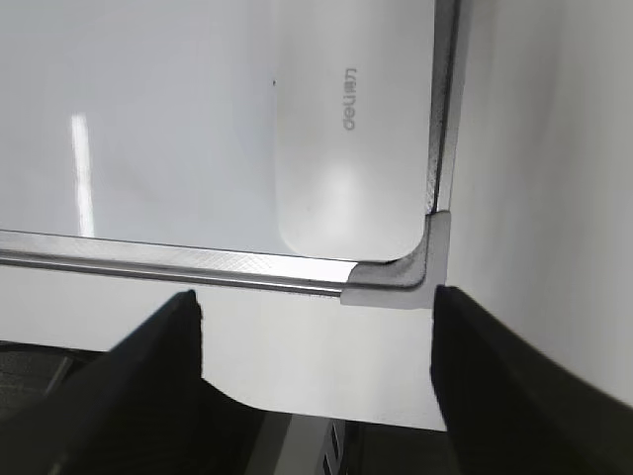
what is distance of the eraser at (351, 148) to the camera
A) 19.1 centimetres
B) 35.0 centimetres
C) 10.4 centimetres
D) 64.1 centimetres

A) 19.1 centimetres

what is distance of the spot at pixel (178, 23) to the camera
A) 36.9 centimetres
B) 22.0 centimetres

B) 22.0 centimetres

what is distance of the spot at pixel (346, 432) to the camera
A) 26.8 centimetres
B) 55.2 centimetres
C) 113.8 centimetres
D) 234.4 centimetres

A) 26.8 centimetres

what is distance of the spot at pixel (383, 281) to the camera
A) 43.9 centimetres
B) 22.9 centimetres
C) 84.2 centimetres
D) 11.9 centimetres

B) 22.9 centimetres

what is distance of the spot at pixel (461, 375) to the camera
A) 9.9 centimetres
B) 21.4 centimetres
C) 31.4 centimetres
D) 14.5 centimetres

A) 9.9 centimetres

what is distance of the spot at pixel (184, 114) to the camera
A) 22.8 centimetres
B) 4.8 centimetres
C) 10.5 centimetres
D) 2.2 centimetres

A) 22.8 centimetres

